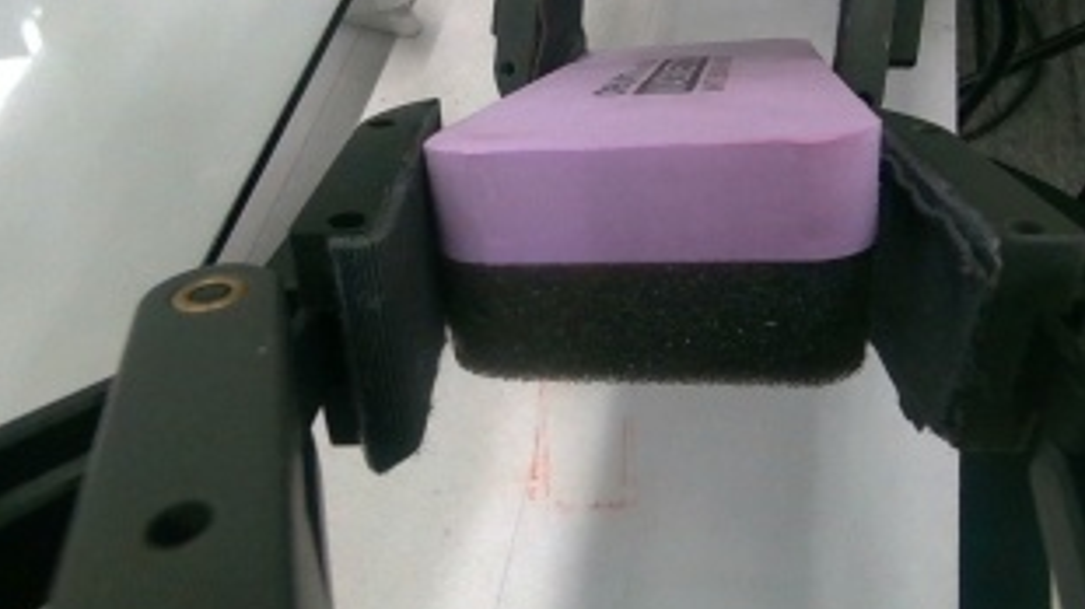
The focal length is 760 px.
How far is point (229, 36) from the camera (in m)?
0.19
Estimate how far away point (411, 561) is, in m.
0.18
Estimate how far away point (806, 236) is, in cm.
8.4
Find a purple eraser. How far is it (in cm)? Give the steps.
Position in the image: (684, 155)
Edges: (428, 156), (876, 149)
Size in the image = √((876 - 428)² + (156 - 149)²) = 448 px
True size ≈ 5.0 cm
Depth = focal length × true size / size in the image = 760 × 5.0 / 448 = 8.5 cm
